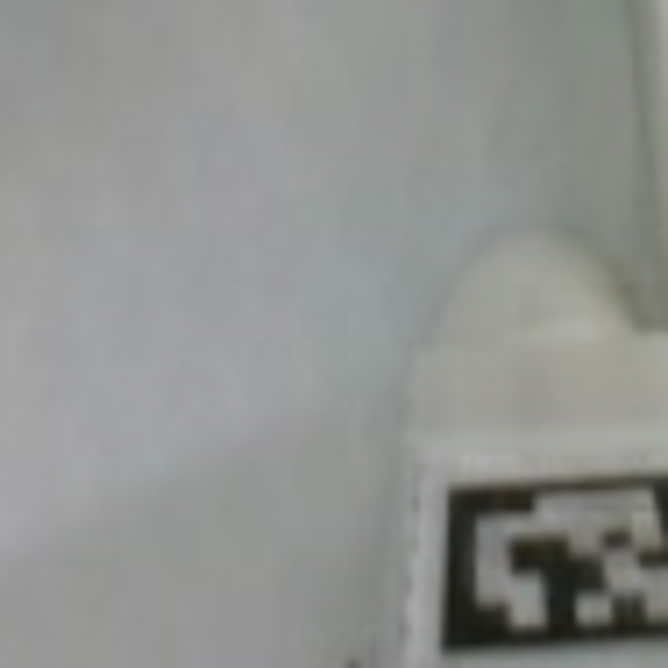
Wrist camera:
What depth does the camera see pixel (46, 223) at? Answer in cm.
15.2 centimeters
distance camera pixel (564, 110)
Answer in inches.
5.6 inches
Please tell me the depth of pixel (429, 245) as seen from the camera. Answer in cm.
14.7 centimeters
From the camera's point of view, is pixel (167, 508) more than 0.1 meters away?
yes
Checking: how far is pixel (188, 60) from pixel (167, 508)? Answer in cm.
3.4 centimeters
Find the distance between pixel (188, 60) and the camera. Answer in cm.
14.7 centimeters
